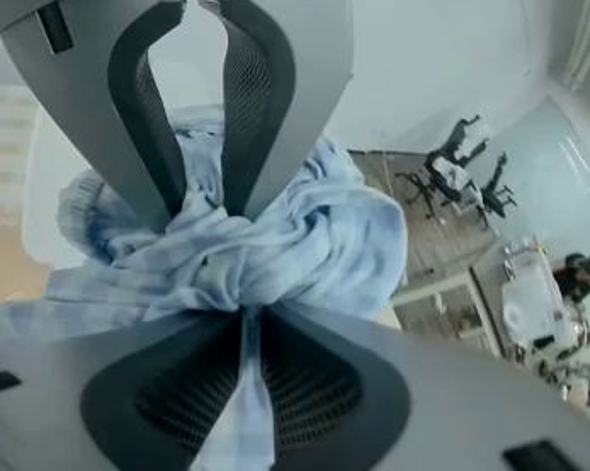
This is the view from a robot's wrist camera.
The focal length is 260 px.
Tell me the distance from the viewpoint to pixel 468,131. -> 2.33 metres, roughly.
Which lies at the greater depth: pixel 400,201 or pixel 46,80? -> Pixel 400,201 lies farther out.
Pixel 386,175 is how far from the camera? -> 2.62 metres, roughly.
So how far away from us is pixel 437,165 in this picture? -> Maybe 2.41 metres.
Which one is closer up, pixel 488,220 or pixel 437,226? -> Pixel 437,226 is nearer.
